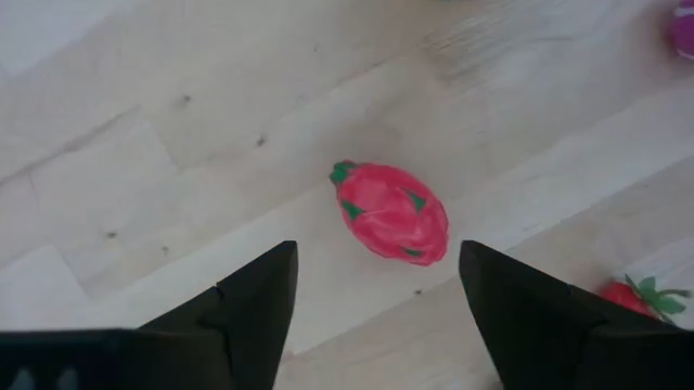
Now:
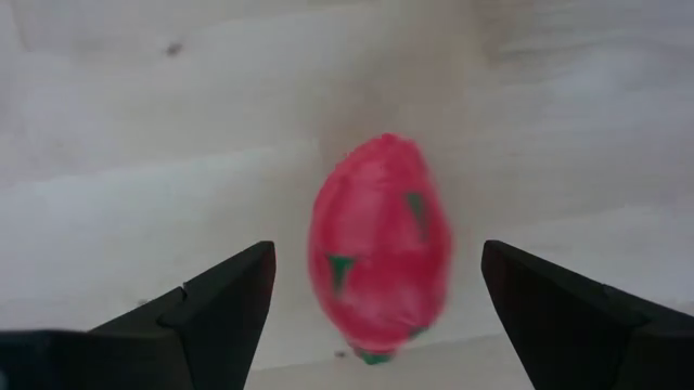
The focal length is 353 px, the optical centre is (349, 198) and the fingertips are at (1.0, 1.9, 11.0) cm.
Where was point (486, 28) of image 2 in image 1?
[436, 66]
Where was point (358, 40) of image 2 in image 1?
[365, 99]
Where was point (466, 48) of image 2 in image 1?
[428, 81]
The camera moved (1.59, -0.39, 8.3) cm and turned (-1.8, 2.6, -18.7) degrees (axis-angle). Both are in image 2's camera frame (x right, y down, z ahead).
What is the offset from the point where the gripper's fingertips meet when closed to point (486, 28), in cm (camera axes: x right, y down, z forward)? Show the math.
Match in image 1: (436, 66)
Lens distortion: small
Corrected for the turn = (436, 66) rotated by (1.8, -2.6, 18.7) degrees = (460, 88)
Disparity in y = 88 - 28 = 60 px
Pixels from centre = 88 - 198 = -110 px
Depth = (focal length * move down - pixels from centre * move ahead) / disparity = (353 * (-0.39) - (-110) * 8.3) / 60 = (-137.67 - (-913)) / 60 = 775.33 / 60 = 12.9 cm
Right of the camera = (x - centre x) * depth / focal length = (486 - 349) * 12.9 / 353 = 5.0 cm
Down from the camera = (y - centre y) * depth / focal length = (28 - 198) * 12.9 / 353 = -6.2 cm
Offset = (right, down, depth) - fingertips = (5.0, -6.2, 12.9) - (1.0, 1.9, 11.0) = (4.0, -8.1, 1.9) cm
Between the fingers? no
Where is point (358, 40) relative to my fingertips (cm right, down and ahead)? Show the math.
Match in image 1: (365, 99)
Lens distortion: small
Corrected for the turn = (365, 99) rotated by (1.8, -2.6, 18.7) degrees = (382, 95)
Disparity in y = 95 - 40 = 55 px
Pixels from centre = 95 - 198 = -103 px
Depth = (focal length * move down - pixels from centre * move ahead) / disparity = (353 * (-0.39) - (-103) * 8.3) / 55 = (-137.67 - (-854.9)) / 55 = 717.23 / 55 = 13.0 cm
Right of the camera = (x - centre x) * depth / focal length = (358 - 349) * 13.0 / 353 = 0.3 cm
Down from the camera = (y - centre y) * depth / focal length = (40 - 198) * 13.0 / 353 = -5.8 cm
Offset = (right, down, depth) - fingertips = (0.3, -5.8, 13.0) - (1.0, 1.9, 11.0) = (-0.7, -7.7, 2.0) cm
Between the fingers? no
